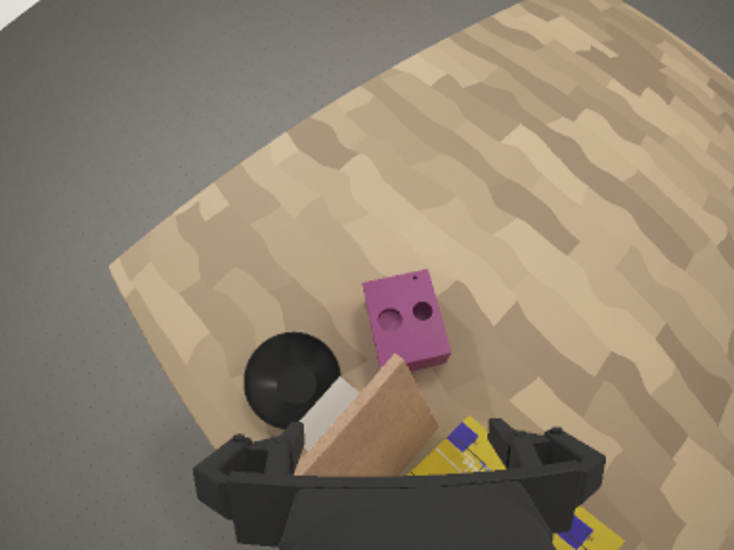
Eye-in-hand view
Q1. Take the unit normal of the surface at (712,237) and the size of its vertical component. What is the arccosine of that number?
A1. 0°

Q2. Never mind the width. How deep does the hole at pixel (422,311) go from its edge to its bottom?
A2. 21 mm

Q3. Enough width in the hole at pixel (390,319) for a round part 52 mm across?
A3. no

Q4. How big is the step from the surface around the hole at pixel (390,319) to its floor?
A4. 9 mm

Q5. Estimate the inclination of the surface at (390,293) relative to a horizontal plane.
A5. 0°

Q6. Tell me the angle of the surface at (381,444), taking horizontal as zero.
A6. 74°

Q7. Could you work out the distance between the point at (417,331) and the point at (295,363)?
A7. 142 mm

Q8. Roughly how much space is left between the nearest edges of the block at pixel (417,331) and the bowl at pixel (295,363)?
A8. 40 mm

